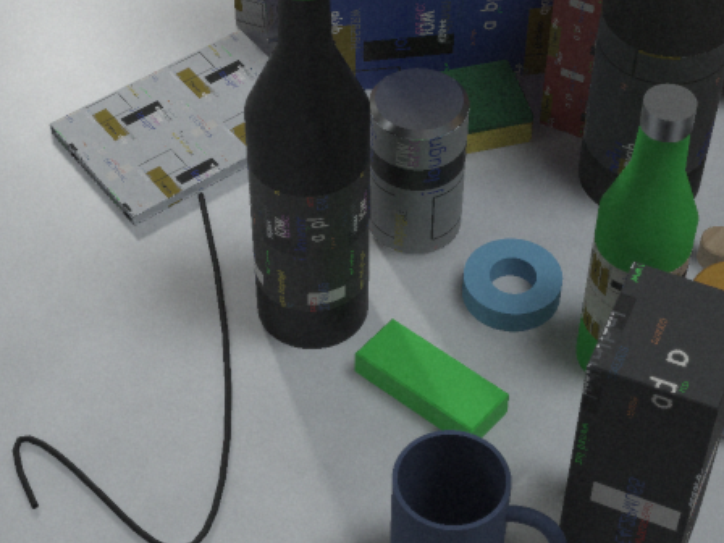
> Depth estimate for the block at (x=430, y=382), please.
[a] 1.112m [b] 2.303m
[a]
> How far apart are the block at (x=430, y=382) and the can at (x=417, y=160) in real space, point to point?
[a] 0.145m [b] 0.433m [c] 0.251m
[a]
> What's the distance from my viewpoint to the surface at (x=622, y=256)?
[a] 0.542m [b] 1.043m
[b]
> What is the depth value of the can at (x=417, y=160)?
[a] 1.134m [b] 0.758m
[a]
> Let me check the distance from the surface at (x=454, y=7) to the box at (x=650, y=432).
[a] 0.741m [b] 0.460m [c] 0.178m [d] 0.286m
[b]
